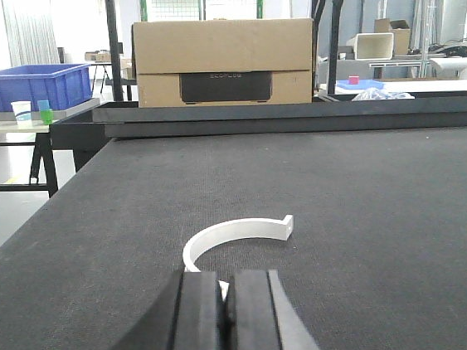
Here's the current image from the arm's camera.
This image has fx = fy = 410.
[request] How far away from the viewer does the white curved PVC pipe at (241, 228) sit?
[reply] ~0.51 m
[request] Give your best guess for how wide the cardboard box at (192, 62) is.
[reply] ~0.21 m
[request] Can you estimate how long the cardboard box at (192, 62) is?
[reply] ~0.46 m
